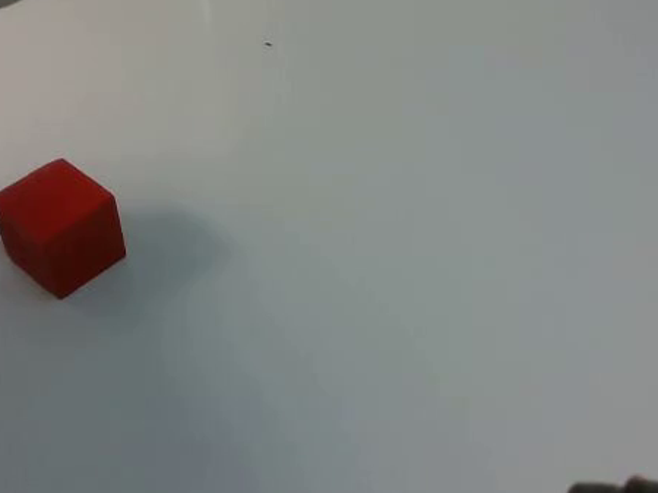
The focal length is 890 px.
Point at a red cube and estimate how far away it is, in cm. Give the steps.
Pixel: (59, 226)
Endpoints: (27, 175), (95, 276)
Apparent size = √((95 − 27)² + (276 − 175)²) = 122 px
Real size ≈ 6.7 cm
Distance from the camera = focal length × real size / apparent size = 890 × 6.7 / 122 = 48.9 cm
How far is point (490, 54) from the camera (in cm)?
66.3
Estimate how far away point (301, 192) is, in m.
0.57
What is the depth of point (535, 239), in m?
0.54
